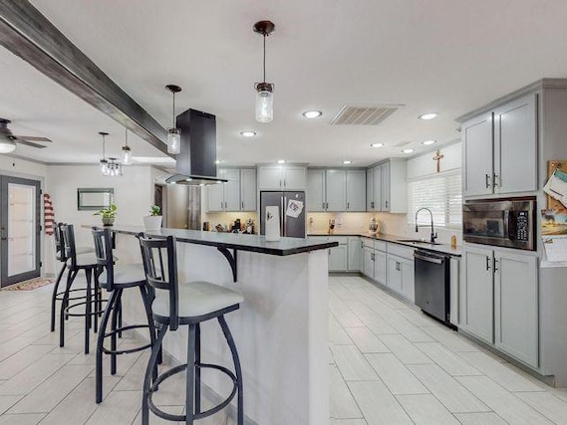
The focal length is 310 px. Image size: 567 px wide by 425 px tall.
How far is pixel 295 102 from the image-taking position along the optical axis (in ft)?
9.40

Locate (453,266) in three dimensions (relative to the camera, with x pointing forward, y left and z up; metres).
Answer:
(3.52, -1.94, -0.61)

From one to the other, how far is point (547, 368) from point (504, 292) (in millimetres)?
628

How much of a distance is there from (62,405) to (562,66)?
14.0 ft

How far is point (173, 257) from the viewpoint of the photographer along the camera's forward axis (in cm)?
154

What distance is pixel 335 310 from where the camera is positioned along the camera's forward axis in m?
4.23

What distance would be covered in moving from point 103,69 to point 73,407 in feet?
7.87

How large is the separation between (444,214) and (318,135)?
2323 mm

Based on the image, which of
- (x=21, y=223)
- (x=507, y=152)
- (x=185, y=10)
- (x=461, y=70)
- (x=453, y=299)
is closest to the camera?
(x=185, y=10)

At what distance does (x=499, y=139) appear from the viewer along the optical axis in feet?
9.33

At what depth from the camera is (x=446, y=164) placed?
4570 millimetres

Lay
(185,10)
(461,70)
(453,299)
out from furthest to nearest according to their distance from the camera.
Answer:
(453,299) → (461,70) → (185,10)

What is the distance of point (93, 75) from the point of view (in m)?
2.17

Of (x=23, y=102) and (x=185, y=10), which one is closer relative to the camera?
(x=185, y=10)

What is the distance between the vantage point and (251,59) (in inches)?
81.7

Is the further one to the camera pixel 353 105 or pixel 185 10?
pixel 353 105

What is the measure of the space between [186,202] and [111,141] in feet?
12.2

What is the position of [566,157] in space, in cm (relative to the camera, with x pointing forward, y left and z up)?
(246, -224, 43)

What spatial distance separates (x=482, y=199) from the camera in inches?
122

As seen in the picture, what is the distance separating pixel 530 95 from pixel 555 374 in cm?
224

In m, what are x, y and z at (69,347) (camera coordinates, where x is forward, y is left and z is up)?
(3.02, 2.10, -1.33)

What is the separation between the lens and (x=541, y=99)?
8.05 ft

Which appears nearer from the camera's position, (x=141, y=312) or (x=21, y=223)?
(x=141, y=312)
